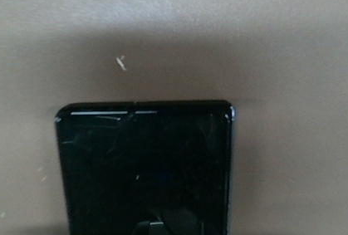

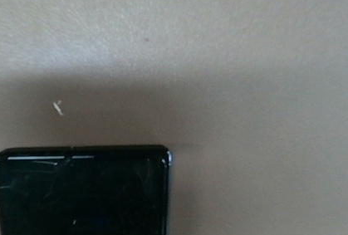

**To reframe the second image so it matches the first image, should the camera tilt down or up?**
down

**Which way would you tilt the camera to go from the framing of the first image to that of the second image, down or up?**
up

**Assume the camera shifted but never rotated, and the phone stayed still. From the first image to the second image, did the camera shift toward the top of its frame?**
yes

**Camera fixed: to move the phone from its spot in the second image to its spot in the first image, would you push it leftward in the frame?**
no

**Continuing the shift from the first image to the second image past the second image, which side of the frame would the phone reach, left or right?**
left

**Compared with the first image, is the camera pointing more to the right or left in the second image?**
right

